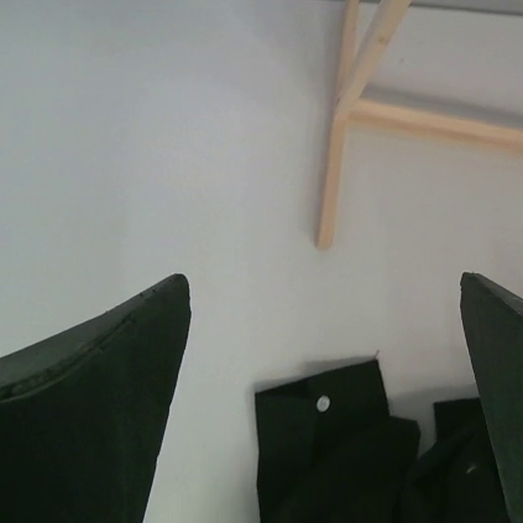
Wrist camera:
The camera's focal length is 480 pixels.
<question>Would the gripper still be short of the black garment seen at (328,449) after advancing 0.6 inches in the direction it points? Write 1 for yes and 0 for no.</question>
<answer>1</answer>
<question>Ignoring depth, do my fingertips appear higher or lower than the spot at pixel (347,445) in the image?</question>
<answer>higher</answer>
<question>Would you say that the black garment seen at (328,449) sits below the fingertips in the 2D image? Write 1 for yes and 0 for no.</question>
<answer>1</answer>
